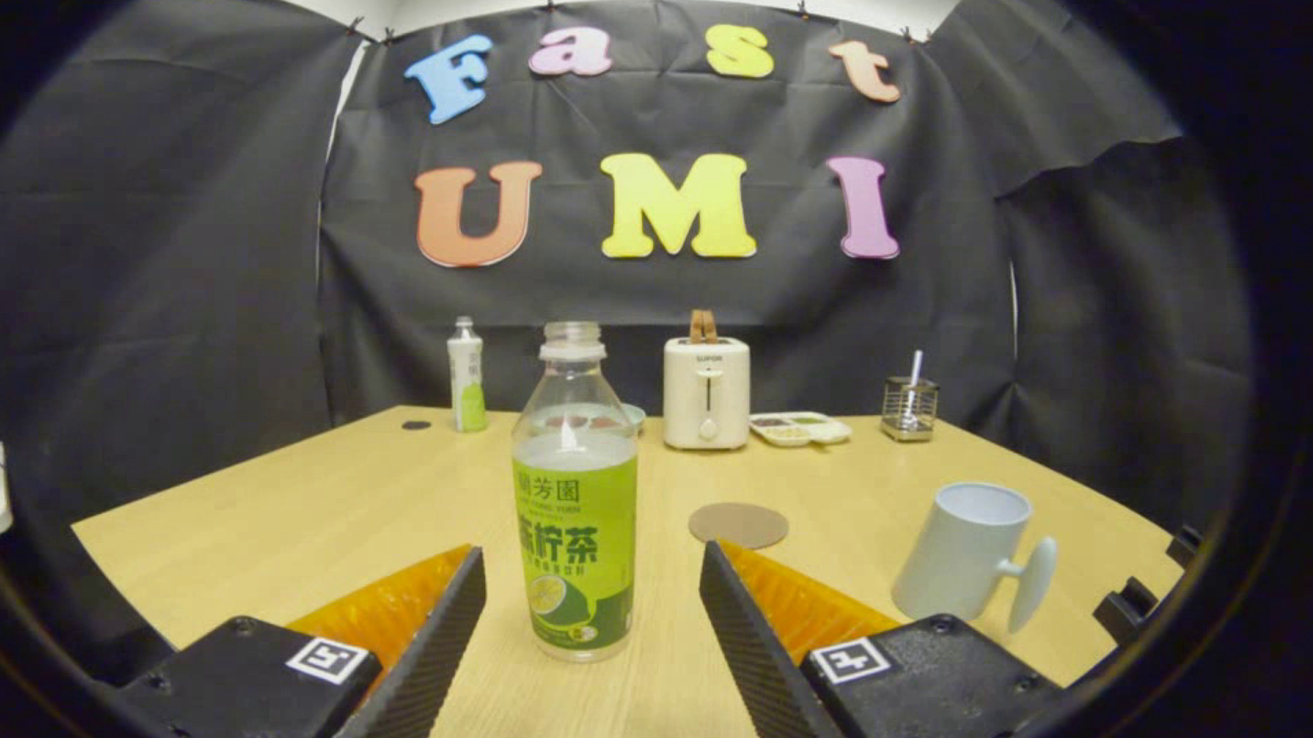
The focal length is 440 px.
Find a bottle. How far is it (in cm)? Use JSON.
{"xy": [572, 426], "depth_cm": 17.9}
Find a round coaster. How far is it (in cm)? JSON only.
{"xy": [749, 527], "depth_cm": 35.0}
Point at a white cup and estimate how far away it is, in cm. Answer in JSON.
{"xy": [939, 575], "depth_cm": 17.4}
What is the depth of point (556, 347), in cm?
18.7
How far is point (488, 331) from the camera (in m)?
0.951
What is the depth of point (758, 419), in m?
0.712
